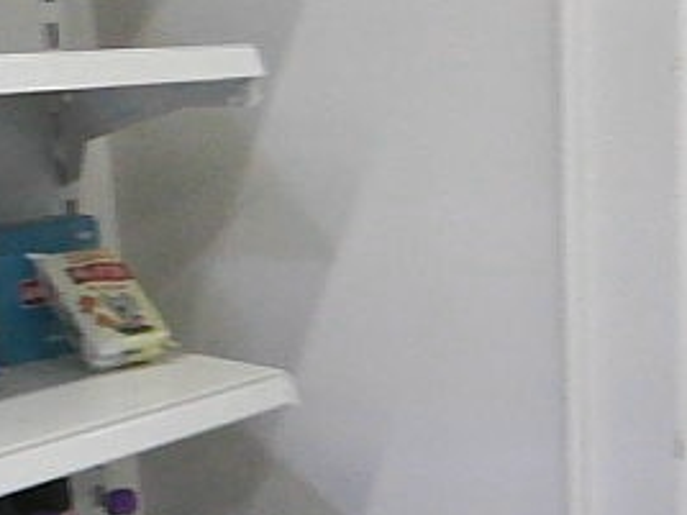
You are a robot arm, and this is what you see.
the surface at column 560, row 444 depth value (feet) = 4.2
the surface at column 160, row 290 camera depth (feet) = 5.3
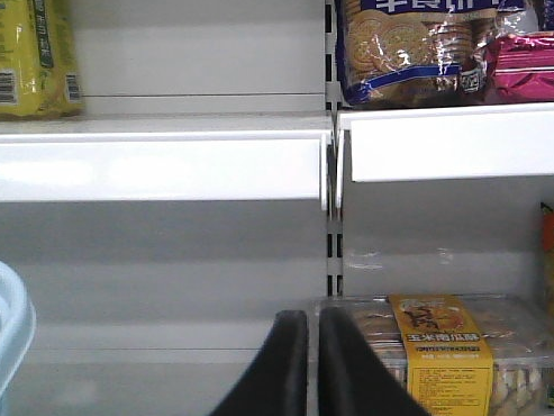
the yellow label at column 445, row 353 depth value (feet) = 1.5
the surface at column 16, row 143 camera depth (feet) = 0.9
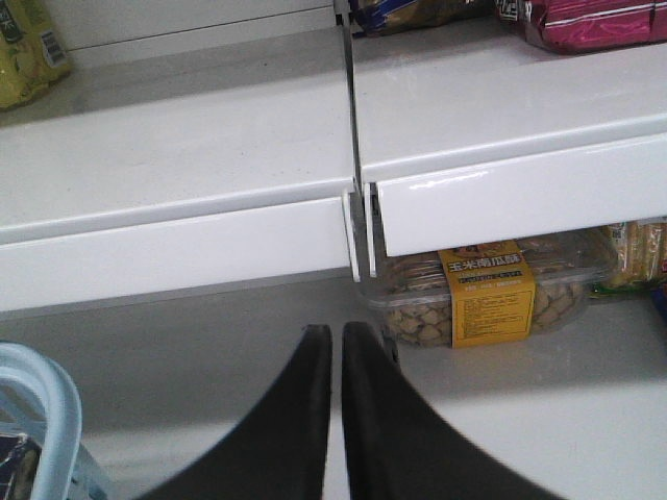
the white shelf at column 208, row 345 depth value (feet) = 1.9
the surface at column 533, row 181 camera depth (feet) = 0.6
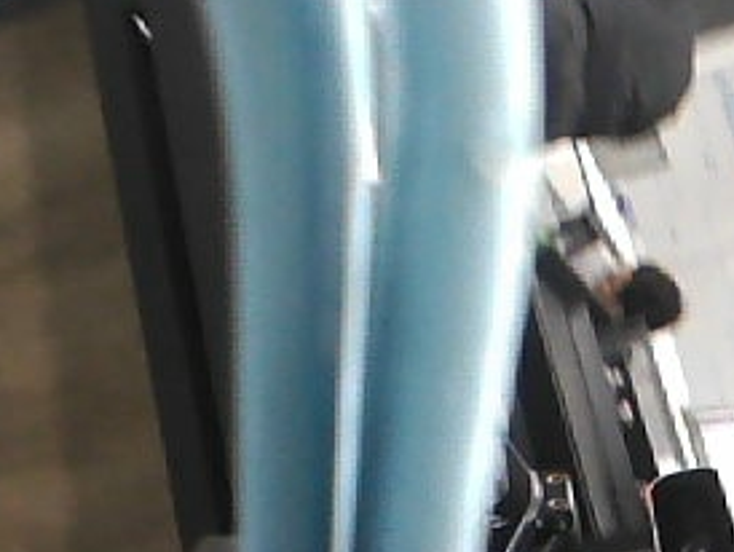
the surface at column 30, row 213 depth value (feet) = 4.5
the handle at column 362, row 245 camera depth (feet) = 0.2
